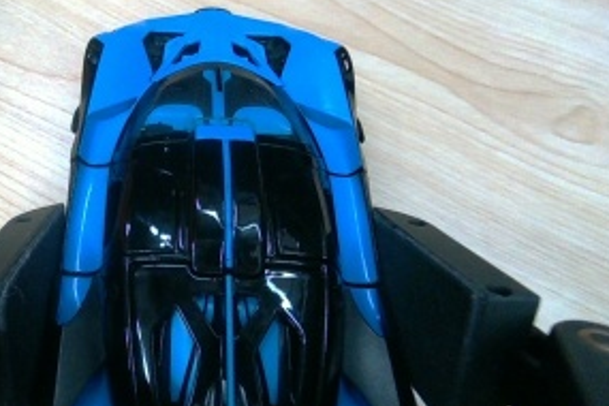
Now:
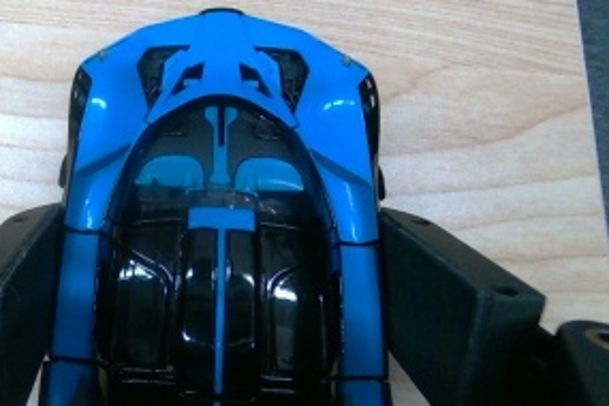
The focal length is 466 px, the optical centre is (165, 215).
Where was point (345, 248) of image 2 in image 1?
moved
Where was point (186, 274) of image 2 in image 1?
moved
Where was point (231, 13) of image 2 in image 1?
moved
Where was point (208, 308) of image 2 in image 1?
moved
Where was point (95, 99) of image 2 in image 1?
moved
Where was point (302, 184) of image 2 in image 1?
moved
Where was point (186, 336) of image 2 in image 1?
moved
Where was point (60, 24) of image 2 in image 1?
out of view
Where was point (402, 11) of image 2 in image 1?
out of view
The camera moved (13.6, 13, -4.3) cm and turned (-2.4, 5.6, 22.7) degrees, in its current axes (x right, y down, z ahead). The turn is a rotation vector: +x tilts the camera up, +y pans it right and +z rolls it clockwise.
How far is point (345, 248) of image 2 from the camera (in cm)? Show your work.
Same point in image 1: it moved, so can't triangulate
Depth by eye ≈ 8.0 cm
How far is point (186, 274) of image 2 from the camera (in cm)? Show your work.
Same point in image 1: it moved, so can't triangulate
Depth by eye ≈ 7.7 cm
